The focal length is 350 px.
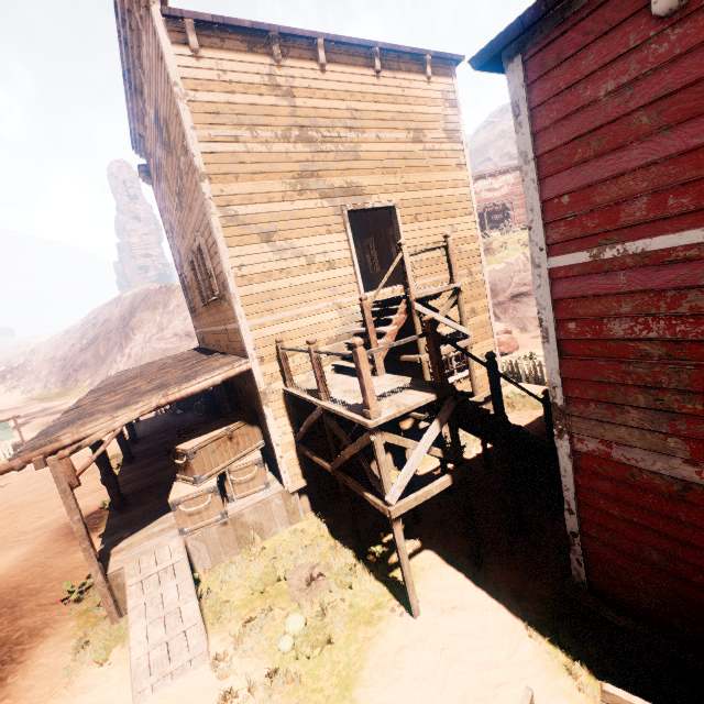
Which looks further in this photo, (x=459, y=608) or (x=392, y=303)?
(x=392, y=303)

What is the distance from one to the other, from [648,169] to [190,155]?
7733mm

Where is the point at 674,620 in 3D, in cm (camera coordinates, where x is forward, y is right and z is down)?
(355, 325, 271)

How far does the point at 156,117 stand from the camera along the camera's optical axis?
31.8ft

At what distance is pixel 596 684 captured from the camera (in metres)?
4.23

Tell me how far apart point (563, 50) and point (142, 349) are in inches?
2163

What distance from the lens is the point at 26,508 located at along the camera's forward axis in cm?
1322

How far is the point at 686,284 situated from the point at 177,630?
834 centimetres

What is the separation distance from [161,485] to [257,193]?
851 cm

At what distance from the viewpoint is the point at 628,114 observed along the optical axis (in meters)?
2.80

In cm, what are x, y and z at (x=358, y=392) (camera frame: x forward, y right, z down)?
(649, 11, 74)

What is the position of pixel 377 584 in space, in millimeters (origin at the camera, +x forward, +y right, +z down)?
(6355, 467, 4201)

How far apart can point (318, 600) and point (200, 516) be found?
3081mm

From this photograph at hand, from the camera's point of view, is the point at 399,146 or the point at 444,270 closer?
the point at 399,146

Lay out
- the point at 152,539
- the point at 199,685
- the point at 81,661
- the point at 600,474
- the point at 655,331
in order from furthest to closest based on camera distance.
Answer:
1. the point at 152,539
2. the point at 81,661
3. the point at 199,685
4. the point at 600,474
5. the point at 655,331

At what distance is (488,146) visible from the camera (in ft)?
238

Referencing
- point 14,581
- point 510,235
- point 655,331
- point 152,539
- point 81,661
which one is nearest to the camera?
point 655,331

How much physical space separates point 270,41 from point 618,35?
310 inches

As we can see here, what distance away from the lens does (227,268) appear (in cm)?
760

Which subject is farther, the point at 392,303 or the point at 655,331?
the point at 392,303

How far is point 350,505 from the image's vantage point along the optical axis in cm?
678

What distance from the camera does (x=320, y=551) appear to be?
7.39m

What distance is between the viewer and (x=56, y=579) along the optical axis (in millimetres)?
8609
